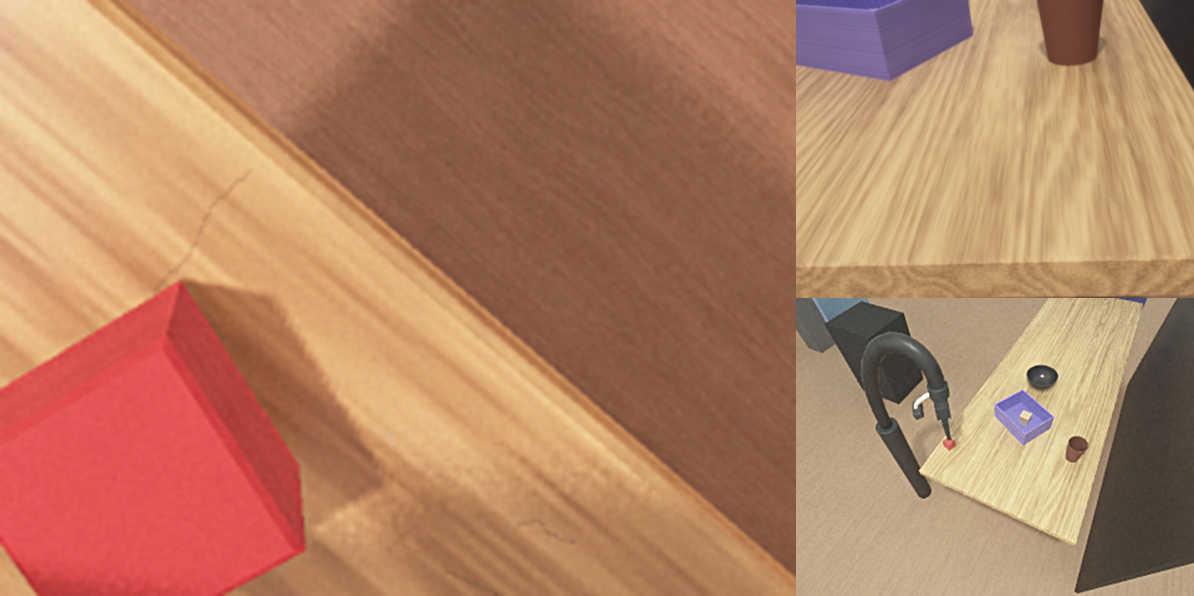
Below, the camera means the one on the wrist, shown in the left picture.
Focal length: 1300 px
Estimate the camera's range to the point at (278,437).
Approximately 199 mm.
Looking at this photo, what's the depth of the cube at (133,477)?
Somewhere near 167 mm.
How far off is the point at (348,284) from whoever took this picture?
Its depth is about 199 mm.
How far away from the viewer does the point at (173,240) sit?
Somewhere near 195 mm.
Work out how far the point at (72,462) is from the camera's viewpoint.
Maybe 165 mm.
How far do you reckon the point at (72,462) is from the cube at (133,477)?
Best guess: 8 mm.
